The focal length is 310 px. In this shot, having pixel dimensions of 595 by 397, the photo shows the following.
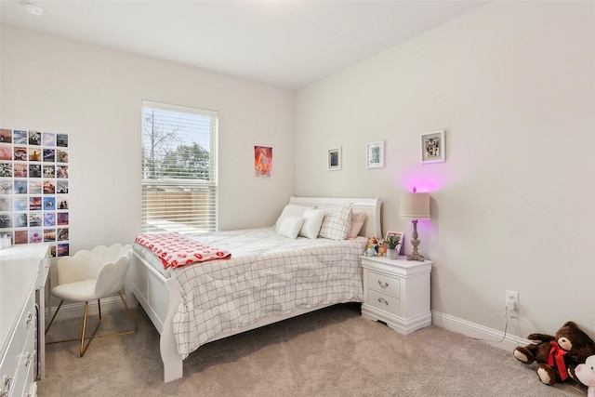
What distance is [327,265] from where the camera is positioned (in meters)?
2.82

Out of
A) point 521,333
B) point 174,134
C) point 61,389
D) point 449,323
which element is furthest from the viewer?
point 174,134

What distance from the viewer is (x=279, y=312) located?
97.8 inches

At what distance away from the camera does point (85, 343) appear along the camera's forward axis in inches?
95.4

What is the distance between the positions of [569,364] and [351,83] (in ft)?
10.1

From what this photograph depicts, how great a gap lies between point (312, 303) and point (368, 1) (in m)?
2.46

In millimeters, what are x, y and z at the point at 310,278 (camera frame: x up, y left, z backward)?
(-689, -116, -2695)

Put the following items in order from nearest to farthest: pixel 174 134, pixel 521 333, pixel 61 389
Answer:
pixel 61 389, pixel 521 333, pixel 174 134

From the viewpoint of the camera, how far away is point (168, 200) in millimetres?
3590

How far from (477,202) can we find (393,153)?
3.05ft

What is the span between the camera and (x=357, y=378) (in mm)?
1965

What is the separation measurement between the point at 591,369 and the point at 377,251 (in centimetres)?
160

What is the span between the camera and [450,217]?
2.71m

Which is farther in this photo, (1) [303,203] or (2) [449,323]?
(1) [303,203]

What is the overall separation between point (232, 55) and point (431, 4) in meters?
1.95

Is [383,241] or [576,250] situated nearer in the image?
[576,250]

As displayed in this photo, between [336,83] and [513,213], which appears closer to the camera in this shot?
[513,213]

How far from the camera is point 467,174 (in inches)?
102

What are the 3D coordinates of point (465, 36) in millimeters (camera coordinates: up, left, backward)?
(1342, -1392, -2594)

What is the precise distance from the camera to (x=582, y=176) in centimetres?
203

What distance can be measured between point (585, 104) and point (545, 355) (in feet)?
5.34

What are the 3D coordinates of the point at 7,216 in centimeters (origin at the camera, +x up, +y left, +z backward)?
(-16, 255, -276)

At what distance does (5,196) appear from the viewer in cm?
275
